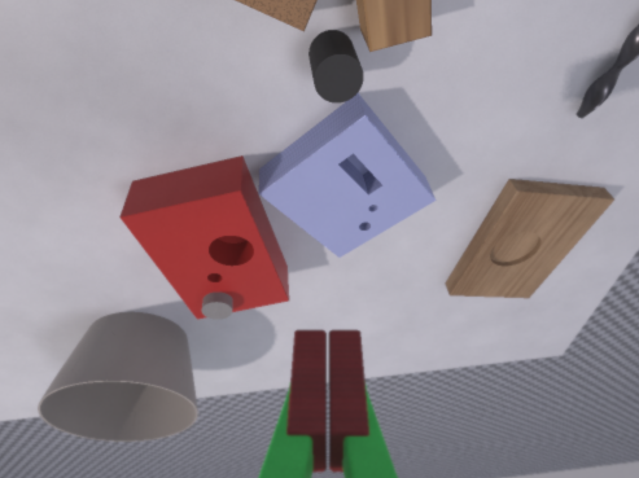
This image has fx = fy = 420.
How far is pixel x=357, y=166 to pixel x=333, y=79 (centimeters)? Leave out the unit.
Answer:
7.1
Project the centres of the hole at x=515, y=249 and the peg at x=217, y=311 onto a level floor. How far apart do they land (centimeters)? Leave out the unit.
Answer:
21.1
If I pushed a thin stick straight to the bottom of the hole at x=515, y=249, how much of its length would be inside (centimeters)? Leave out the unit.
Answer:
0.4
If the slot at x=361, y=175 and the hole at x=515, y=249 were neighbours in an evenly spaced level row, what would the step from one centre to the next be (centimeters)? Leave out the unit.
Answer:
14.5
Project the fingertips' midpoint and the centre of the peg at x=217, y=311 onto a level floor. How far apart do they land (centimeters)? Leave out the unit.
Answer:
13.1
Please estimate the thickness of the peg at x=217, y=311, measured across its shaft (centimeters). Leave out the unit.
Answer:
2.0
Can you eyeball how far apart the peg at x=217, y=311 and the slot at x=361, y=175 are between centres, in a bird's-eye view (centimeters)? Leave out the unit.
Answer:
12.9
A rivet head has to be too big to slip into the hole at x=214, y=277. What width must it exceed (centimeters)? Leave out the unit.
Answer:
0.9
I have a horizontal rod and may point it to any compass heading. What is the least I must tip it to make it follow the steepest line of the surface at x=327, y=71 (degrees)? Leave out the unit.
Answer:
0
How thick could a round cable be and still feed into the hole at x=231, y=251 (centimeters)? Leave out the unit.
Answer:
2.6
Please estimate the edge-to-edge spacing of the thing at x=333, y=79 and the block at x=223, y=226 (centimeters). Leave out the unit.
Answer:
6.3
